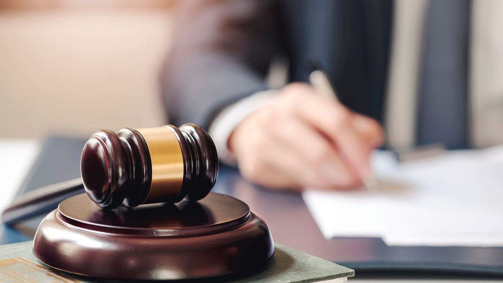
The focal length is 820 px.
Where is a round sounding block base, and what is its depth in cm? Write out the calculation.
Location: (154, 239)
Opposite edges: (35, 239), (270, 239)
Size in pixels = 270 − 35 = 235 px
Real size ≈ 10.5 cm
Depth = focal length × real size ÷ size in pixels = 820 × 10.5 ÷ 235 = 36.6 cm
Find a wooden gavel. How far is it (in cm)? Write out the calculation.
Location: (149, 165)
Opposite edges: (81, 172), (217, 159)
Size in pixels = √((217 − 81)² + (172 − 159)²) = 137 px
Real size ≈ 6.2 cm
Depth = focal length × real size ÷ size in pixels = 820 × 6.2 ÷ 137 = 37.1 cm
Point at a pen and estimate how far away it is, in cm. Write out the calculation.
Location: (331, 94)
Opposite edges: (314, 69), (375, 191)
Size in pixels = √((375 − 314)² + (191 − 69)²) = 136 px
Real size ≈ 11.3 cm
Depth = focal length × real size ÷ size in pixels = 820 × 11.3 ÷ 136 = 68.1 cm
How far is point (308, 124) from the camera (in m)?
0.630
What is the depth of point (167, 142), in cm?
37.7
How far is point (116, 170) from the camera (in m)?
0.368
